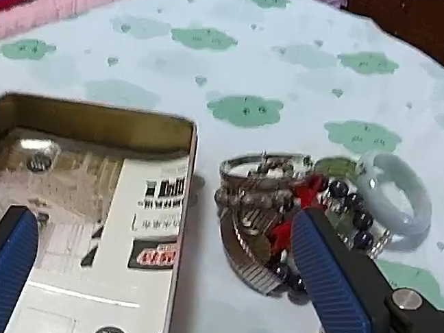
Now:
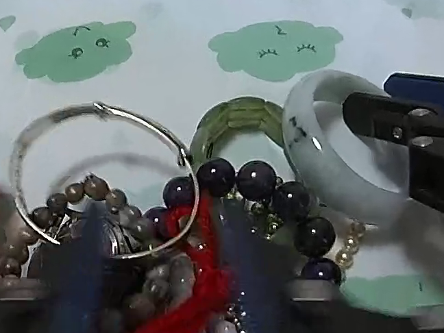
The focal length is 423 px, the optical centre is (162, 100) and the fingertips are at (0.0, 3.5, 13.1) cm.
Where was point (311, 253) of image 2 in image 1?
[360, 229]
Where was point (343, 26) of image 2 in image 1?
[404, 133]
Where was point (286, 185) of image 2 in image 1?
[353, 194]
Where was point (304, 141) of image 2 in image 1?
[370, 178]
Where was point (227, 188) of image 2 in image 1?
[323, 188]
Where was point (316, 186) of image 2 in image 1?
[370, 205]
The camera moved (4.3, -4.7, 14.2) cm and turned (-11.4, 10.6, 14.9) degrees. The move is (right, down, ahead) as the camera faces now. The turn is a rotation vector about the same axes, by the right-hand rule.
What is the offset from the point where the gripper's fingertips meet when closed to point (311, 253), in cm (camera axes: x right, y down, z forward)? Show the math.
Same point in image 1: (360, 229)
Lens distortion: large, but it has little effect on this depth
Corrected for the turn = (360, 229) rotated by (11.4, -10.6, -14.9) degrees = (281, 97)
Parallax in y = 97 - 253 = -156 px
Pixels from centre = 97 - 100 = -3 px
Depth = (focal length * move down - pixels from centre * move ahead) / parallax = (423 * (-4.7) - (-3) * 14.2) / (-156) = (-1988.1 - (-42.6)) / (-156) = -1945.5 / (-156) = 12.5 cm
Right of the camera: about 4.8 cm
Down from the camera: about 5.0 cm
From the fingertips = (right, down, depth) - fingertips = (4.8, 5.0, 12.5) - (0.0, 3.5, 13.1) = (4.8, 1.5, -0.6) cm
Between the fingers? maybe
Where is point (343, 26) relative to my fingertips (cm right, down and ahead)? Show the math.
Same point in image 1: (404, 133)
Lens distortion: too large to triangulate
Depth: about 22.5 cm
Right of the camera: about 10.4 cm
Down from the camera: about -4.3 cm
From the fingertips = (right, down, depth) - fingertips = (10.4, -4.3, 22.5) - (0.0, 3.5, 13.1) = (10.4, -7.8, 9.4) cm
Between the fingers? no
